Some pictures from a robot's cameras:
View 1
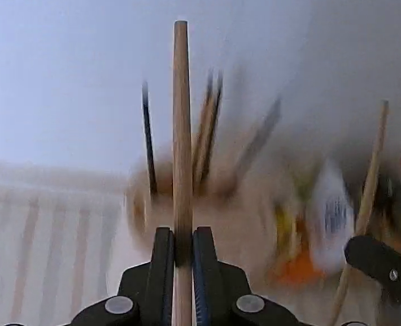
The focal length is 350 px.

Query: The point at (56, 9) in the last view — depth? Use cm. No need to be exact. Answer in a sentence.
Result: As far as I can tell, the point at (56, 9) in the last view is 26cm from the camera.
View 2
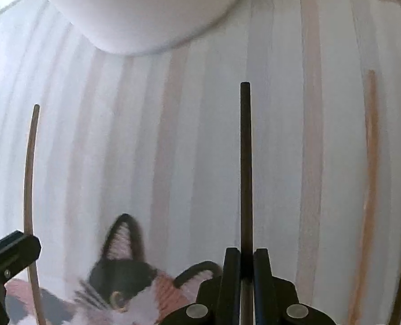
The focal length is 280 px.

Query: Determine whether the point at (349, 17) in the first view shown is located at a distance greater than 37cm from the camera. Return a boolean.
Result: False
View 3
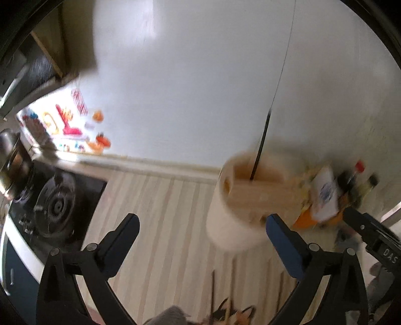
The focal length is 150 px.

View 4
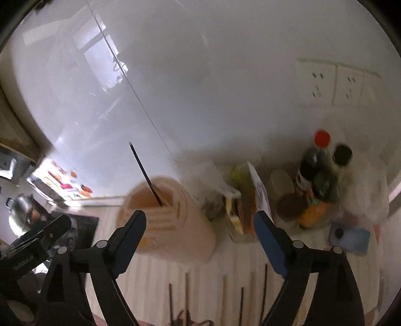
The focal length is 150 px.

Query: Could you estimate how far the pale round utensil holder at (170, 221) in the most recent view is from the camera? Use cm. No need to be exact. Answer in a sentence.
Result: Along the camera's viewing axis, the pale round utensil holder at (170, 221) in the most recent view is 22cm out.
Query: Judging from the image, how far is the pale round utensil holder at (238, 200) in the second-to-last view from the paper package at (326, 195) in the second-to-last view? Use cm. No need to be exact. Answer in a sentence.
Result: distance from the pale round utensil holder at (238, 200) in the second-to-last view to the paper package at (326, 195) in the second-to-last view is roughly 20cm
